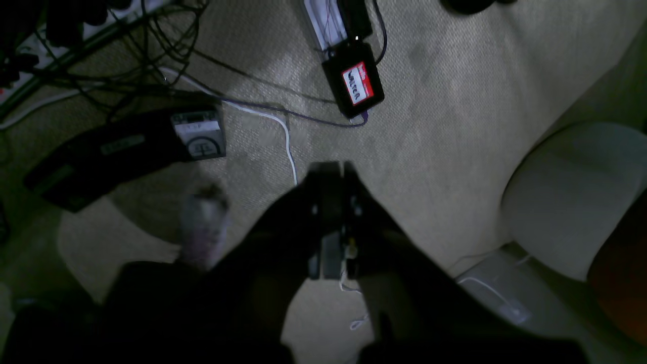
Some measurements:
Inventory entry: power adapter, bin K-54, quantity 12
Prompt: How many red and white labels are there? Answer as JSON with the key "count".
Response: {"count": 1}

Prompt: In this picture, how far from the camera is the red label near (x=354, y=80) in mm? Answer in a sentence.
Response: From where the picture was taken, the red label near (x=354, y=80) is about 588 millimeters away.

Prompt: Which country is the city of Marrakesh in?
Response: Marrakesh is in Morocco.

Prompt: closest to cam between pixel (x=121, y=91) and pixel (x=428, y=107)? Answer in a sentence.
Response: Looking at pixel (x=121, y=91) and pixel (x=428, y=107), the camera sits closer to pixel (x=121, y=91).

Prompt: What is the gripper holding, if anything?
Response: Nothing that can be seen

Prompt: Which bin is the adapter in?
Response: K-54

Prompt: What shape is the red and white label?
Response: Roughly rectangular

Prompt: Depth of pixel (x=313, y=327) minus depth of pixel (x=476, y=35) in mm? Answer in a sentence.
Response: The camera's distance to pixel (x=313, y=327) is greater than its distance to pixel (x=476, y=35) by 552 millimeters.

